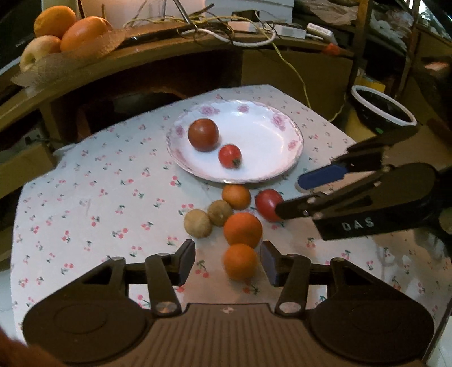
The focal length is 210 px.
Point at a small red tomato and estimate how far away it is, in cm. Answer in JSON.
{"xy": [230, 156], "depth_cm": 24.4}
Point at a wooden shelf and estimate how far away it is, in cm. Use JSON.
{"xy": [169, 45], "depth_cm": 28.2}
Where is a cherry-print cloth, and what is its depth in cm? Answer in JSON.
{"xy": [99, 203], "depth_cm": 22.9}
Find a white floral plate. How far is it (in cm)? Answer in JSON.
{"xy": [282, 135], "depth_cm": 29.1}
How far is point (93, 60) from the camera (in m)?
0.237
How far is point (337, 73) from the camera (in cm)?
51.6
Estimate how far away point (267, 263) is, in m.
0.121
